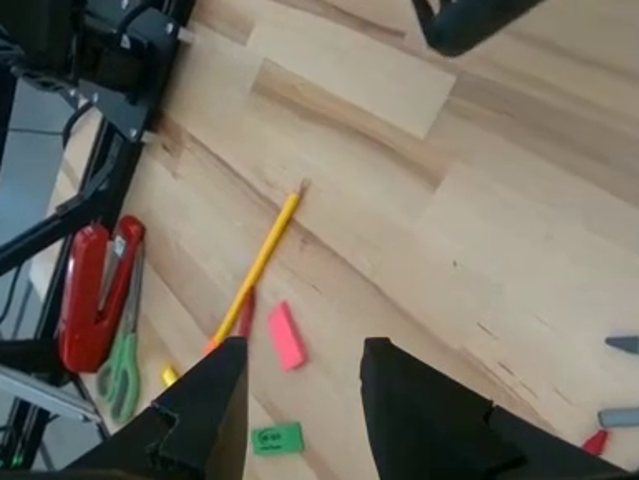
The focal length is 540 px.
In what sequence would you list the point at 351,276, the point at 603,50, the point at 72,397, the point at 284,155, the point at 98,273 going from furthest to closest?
1. the point at 72,397
2. the point at 98,273
3. the point at 284,155
4. the point at 351,276
5. the point at 603,50

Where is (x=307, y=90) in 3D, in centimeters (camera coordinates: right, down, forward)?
(-1.0, -11.3, 41.5)

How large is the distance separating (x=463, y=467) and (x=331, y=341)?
315mm

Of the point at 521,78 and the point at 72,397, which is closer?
the point at 521,78

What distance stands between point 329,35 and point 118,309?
349 millimetres

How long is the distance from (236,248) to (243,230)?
0.017m

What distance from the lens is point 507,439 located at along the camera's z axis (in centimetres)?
6.7

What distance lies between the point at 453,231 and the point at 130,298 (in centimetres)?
36.7

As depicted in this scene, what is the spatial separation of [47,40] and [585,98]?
400 millimetres

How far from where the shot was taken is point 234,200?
0.459m

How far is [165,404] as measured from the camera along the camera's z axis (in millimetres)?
72

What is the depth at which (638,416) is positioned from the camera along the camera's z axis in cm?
25.7

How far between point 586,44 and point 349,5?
0.169 m

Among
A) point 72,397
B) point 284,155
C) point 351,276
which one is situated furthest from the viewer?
point 72,397

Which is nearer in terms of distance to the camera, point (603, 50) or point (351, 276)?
point (603, 50)

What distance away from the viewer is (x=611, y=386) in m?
0.267

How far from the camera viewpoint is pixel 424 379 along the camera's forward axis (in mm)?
86

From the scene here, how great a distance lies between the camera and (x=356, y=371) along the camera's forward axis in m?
0.362

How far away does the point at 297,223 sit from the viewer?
40.9cm

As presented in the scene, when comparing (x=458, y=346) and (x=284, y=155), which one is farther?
(x=284, y=155)

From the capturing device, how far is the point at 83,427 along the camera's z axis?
0.596 m

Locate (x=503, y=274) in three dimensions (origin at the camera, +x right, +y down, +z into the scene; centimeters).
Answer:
(9.9, 1.9, 30.5)

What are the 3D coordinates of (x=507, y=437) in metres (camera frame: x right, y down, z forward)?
(0.023, 0.024, 0.068)
